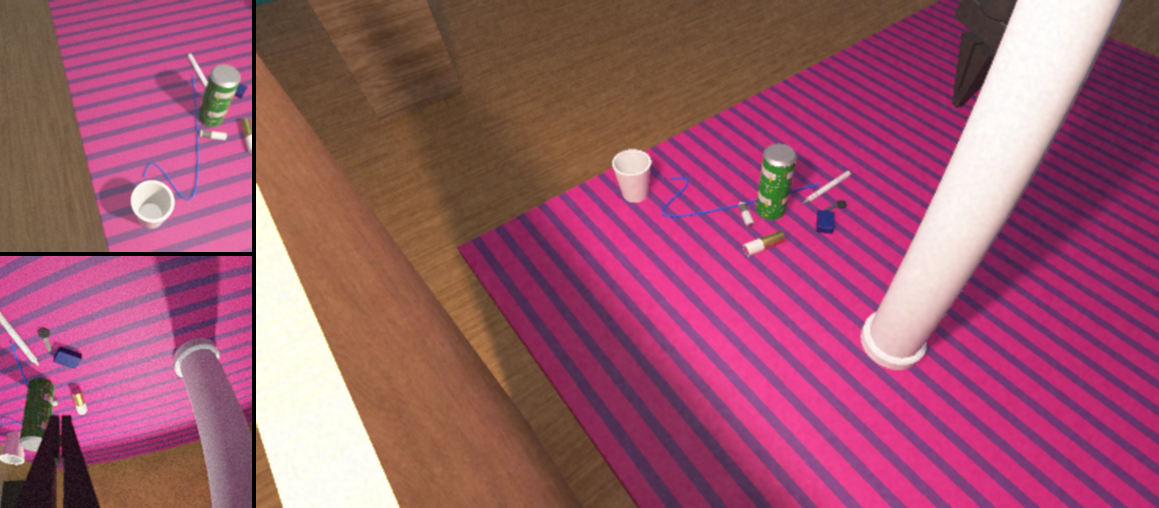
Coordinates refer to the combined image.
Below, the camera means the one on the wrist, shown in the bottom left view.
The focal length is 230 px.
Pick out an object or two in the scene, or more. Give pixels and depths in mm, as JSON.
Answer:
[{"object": "cup", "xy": [11, 449], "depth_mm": 530}, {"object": "can", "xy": [36, 412], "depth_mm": 369}, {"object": "key", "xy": [44, 336], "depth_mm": 351}, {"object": "block", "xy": [67, 357], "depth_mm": 378}, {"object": "battery", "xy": [79, 400], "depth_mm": 462}, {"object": "pen", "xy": [16, 336], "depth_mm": 333}]

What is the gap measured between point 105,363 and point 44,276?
0.639 ft

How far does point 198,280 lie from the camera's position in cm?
31.9

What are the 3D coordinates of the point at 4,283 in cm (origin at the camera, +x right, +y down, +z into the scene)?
(-16.2, -13.7, 27.1)

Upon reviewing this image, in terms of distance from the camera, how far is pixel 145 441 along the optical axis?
69.6 cm

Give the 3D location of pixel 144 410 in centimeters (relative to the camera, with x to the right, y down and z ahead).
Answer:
(4.4, 6.8, 56.1)

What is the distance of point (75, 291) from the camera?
30.4cm

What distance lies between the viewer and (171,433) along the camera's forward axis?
26.84 inches

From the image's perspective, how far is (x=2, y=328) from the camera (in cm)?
32.6

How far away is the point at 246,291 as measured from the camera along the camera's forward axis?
0.34 m

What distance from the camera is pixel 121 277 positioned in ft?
0.98

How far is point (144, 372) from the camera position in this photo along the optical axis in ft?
1.50
